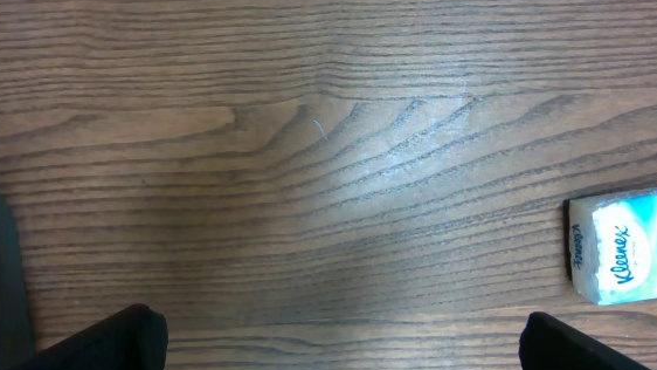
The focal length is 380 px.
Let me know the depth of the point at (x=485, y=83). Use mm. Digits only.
205
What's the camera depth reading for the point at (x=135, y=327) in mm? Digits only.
86
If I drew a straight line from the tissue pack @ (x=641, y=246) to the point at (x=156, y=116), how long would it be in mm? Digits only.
257
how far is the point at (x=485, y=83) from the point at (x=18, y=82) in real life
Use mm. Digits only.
251
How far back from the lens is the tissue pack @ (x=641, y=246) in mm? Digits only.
179
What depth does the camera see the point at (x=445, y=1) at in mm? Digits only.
203
